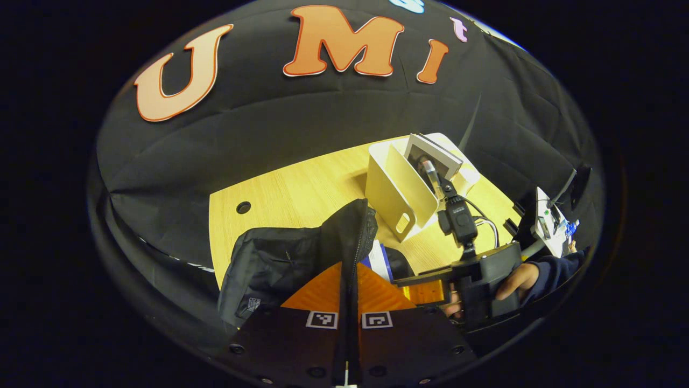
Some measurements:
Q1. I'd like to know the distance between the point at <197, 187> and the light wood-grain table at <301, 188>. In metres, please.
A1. 0.404 metres

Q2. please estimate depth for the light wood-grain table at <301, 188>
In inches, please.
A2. 21.9 inches

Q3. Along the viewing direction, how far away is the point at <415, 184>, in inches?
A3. 16.4 inches

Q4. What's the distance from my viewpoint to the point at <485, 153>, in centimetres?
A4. 90.3 centimetres

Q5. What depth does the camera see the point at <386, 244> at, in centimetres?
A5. 44.2 centimetres

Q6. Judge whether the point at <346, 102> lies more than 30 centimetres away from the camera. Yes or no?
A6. Yes

